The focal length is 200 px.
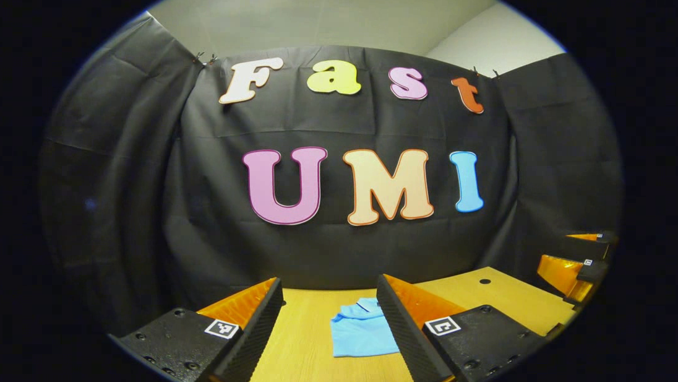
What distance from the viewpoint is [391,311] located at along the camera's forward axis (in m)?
0.100

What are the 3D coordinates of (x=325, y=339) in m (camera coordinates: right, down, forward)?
(-0.028, 0.457, 0.390)

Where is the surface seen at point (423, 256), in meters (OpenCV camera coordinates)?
(0.344, 0.294, 0.706)

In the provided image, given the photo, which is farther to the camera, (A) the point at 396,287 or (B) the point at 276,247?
(B) the point at 276,247

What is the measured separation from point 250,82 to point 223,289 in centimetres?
108.7

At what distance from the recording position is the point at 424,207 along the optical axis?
2.320 ft

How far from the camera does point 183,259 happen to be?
1.975 feet

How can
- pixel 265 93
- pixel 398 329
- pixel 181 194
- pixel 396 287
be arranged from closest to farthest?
pixel 398 329 → pixel 396 287 → pixel 181 194 → pixel 265 93

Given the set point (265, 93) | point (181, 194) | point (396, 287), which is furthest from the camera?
point (265, 93)

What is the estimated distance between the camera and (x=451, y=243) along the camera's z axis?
710 millimetres

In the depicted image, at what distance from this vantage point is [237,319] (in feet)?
0.230

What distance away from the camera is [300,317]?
503 mm

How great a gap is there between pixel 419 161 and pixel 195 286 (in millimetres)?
1126

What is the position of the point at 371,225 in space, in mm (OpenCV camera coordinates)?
(119, 142, 699)

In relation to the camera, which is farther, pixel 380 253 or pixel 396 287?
pixel 380 253

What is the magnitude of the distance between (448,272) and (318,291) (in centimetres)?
57.8

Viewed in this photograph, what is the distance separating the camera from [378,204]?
2.293ft

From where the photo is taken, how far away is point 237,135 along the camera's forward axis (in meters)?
0.701

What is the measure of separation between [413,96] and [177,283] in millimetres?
1467

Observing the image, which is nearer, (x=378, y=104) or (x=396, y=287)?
(x=396, y=287)

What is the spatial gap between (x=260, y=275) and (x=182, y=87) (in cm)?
113.3

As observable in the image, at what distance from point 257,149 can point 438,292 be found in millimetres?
940

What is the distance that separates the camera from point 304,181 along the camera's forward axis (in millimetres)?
686
